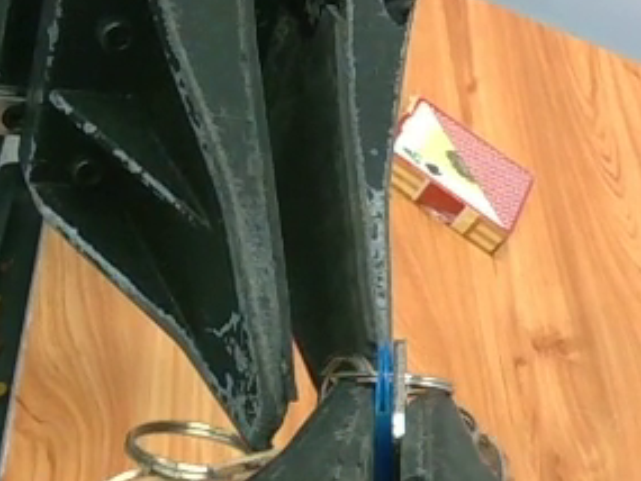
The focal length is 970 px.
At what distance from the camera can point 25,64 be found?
0.657 feet

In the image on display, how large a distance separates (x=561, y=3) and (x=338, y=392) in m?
0.752

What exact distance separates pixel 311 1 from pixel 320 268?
5.0cm

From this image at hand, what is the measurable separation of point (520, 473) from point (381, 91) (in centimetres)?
34.8

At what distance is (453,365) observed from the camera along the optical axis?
0.505 metres

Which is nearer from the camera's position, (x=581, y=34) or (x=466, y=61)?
(x=466, y=61)

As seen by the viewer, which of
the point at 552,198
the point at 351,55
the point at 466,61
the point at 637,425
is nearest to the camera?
the point at 351,55

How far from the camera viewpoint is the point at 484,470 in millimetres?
101

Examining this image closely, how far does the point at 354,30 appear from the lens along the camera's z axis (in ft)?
0.575

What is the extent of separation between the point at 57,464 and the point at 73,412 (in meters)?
0.024

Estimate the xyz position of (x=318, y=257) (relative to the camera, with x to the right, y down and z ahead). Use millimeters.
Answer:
(0, 3, 183)

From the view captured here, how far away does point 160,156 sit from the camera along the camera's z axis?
0.601 ft

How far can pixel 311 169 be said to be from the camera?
18.5 cm

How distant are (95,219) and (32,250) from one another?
26.3 cm

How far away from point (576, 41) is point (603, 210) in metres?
0.189

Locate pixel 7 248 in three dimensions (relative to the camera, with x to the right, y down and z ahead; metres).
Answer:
(-0.135, 0.004, 0.442)

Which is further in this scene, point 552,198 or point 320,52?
point 552,198

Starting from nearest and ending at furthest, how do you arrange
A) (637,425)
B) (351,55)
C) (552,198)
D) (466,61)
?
1. (351,55)
2. (637,425)
3. (552,198)
4. (466,61)

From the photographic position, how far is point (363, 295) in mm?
171

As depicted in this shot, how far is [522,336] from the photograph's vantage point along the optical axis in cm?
53.9

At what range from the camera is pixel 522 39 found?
28.99 inches

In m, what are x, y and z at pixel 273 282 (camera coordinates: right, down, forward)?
(-0.007, 0.007, 0.161)

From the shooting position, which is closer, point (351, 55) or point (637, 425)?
point (351, 55)
